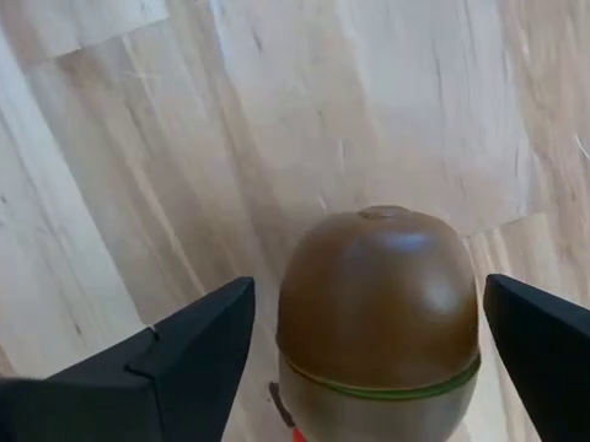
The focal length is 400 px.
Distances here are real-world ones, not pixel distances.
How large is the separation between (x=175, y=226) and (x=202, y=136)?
0.028 m

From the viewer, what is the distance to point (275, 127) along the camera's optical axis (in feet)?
0.390

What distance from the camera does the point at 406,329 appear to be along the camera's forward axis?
0.084 m

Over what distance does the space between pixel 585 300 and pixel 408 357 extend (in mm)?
82

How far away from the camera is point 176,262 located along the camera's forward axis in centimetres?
12.9

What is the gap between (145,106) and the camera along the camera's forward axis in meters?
0.120

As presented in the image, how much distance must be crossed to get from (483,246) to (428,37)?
0.214 ft

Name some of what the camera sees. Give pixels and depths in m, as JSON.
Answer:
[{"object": "brown kiwi", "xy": [377, 322], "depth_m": 0.085}]

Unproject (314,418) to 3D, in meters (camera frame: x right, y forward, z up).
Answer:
(0.005, 0.094, -0.047)

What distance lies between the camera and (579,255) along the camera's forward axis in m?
0.120

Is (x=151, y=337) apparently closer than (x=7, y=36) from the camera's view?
Yes

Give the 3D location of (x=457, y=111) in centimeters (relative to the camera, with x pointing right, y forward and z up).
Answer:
(4.8, 11.4, 3.3)

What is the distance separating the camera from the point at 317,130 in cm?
11.8

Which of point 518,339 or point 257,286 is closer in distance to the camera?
point 518,339

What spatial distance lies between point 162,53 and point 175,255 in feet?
0.194

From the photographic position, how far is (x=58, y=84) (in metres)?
0.120

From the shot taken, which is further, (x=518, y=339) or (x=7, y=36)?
(x=7, y=36)

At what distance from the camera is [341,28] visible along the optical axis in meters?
0.112
